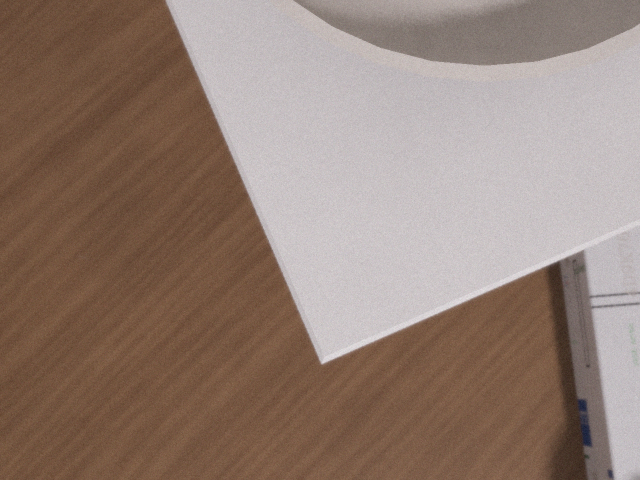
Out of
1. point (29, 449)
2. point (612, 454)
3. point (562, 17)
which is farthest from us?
point (29, 449)

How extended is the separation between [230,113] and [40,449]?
283 mm

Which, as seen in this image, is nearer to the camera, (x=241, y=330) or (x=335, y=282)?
(x=335, y=282)

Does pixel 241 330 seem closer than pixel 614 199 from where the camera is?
No

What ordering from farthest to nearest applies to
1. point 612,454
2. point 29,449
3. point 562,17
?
point 29,449, point 612,454, point 562,17

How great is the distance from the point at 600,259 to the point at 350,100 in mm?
239

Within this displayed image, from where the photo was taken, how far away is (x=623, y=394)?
1.208 ft

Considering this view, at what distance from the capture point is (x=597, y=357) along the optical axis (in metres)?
0.37

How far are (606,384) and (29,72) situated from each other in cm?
31.9

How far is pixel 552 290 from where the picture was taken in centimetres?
41.4

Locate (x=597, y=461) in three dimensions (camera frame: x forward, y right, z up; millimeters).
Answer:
(383, 126, -101)

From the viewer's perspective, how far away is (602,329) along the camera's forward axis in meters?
0.37

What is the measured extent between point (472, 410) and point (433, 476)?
0.04 m

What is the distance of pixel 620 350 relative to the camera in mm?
371

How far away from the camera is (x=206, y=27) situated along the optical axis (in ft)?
0.58

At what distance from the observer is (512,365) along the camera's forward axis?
1.340ft

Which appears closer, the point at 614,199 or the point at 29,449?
the point at 614,199

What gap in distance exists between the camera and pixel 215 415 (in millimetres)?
404

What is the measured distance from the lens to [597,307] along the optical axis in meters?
0.37

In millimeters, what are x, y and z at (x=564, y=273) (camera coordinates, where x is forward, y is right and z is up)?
(410, 119, -16)

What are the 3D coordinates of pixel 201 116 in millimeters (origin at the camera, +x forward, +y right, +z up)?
(428, -60, 63)

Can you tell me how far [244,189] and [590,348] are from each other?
0.18 m

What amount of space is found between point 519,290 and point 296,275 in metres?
0.27
